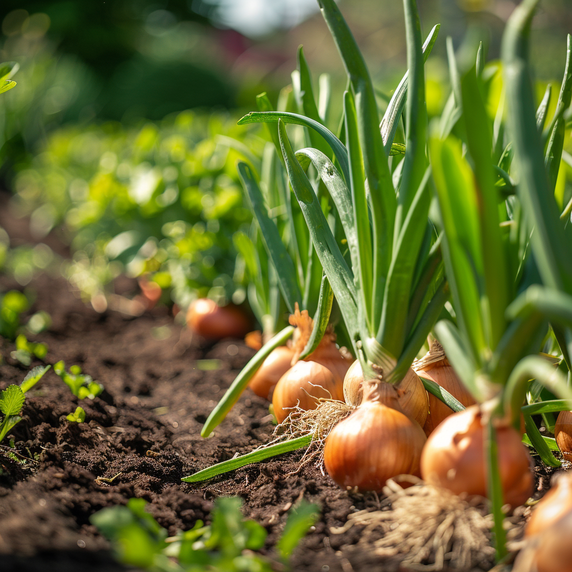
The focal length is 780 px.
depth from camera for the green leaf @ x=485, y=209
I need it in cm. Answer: 56.1 cm.
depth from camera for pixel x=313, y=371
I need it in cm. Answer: 74.2 cm.
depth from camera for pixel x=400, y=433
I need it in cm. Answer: 61.9 cm.
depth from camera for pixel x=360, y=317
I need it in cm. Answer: 67.7 cm.
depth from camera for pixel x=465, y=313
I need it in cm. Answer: 57.6 cm.
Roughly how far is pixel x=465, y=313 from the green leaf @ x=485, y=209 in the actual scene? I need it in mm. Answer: That's roughly 78 mm.
